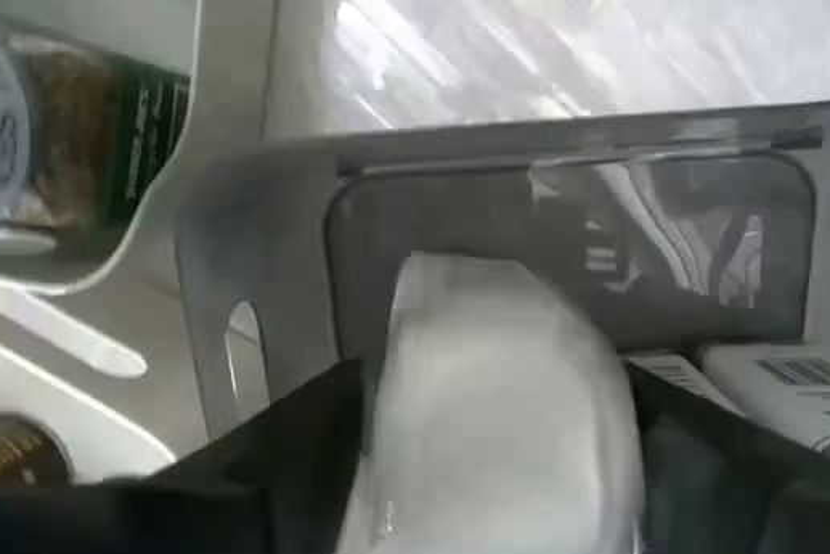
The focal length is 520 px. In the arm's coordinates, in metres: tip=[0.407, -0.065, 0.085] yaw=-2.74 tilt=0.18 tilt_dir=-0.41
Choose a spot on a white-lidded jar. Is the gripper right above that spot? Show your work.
White-lidded jar: at (503, 419)
Spot straight below the gripper: (488, 384)
Error right in the image ≈ 0.004 m
Error up in the image ≈ 0.006 m (measured parallel to the ground, though from here the point appears below the landing spot)
Image right, in the arm's axes = (cos(yaw), sin(yaw)) = (cos(-2.74), sin(-2.74)) = (-0.920, -0.391)
Image up, in the arm's axes = (-sin(yaw), cos(yaw)) = (0.391, -0.920)
Move = error right · image right + error up · image up = 0.004 · (-0.920, -0.391) + 0.006 · (0.391, -0.920) = (-0.001, -0.007) m
Goal = tip + move = (0.407, -0.065) + (-0.001, -0.007) = (0.406, -0.072) m
Length of the move = √((-0.001)² + (-0.007)²) = 0.007 m
Lined up (within 0.02 m)? 0.007 < 0.02, so yes
